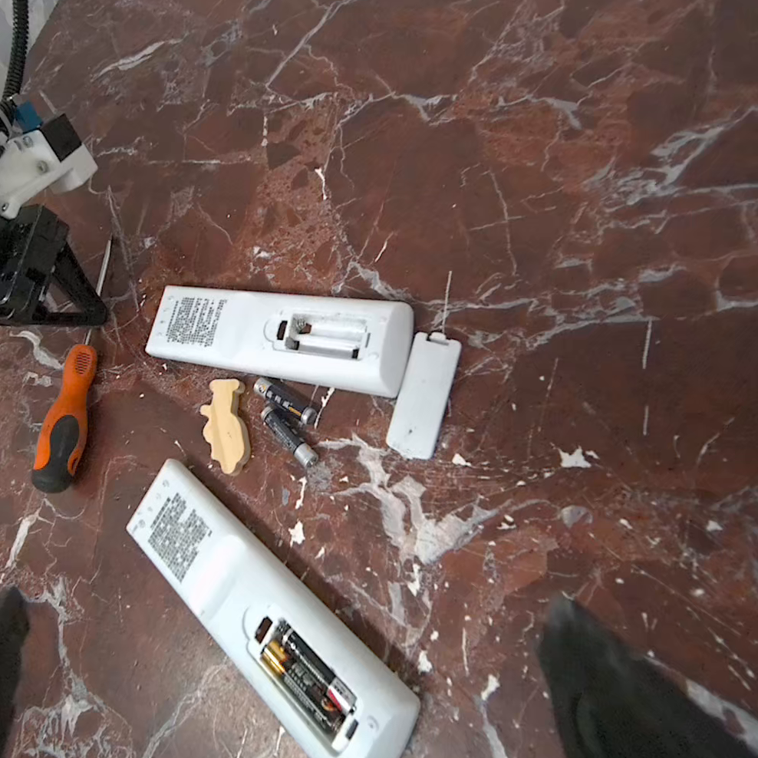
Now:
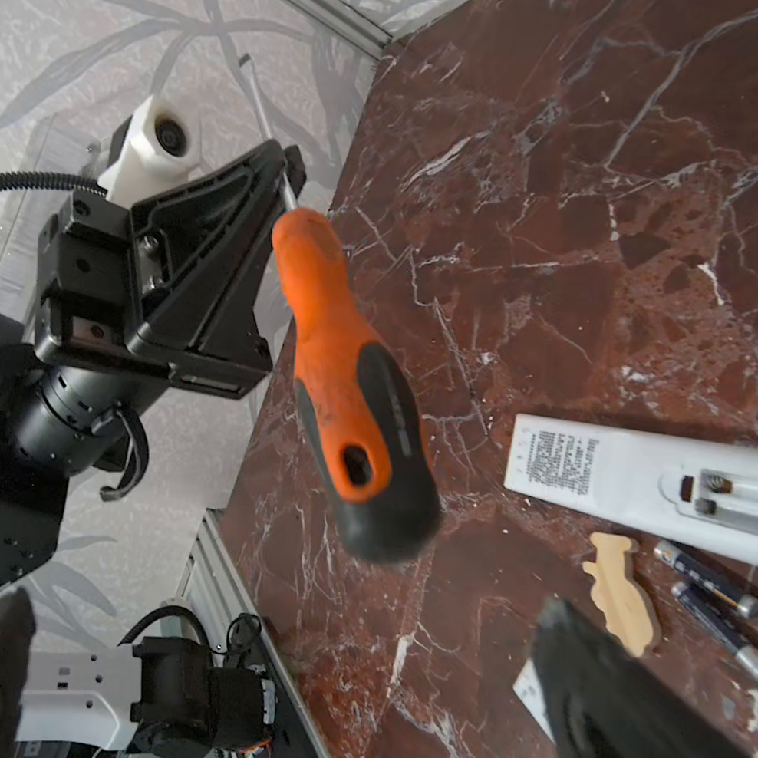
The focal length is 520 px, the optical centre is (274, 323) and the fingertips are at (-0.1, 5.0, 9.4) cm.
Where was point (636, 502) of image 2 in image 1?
[245, 345]
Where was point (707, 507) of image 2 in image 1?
[293, 345]
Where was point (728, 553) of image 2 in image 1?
[301, 378]
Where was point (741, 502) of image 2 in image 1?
[314, 339]
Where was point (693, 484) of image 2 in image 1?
[286, 326]
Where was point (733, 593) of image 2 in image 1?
[300, 407]
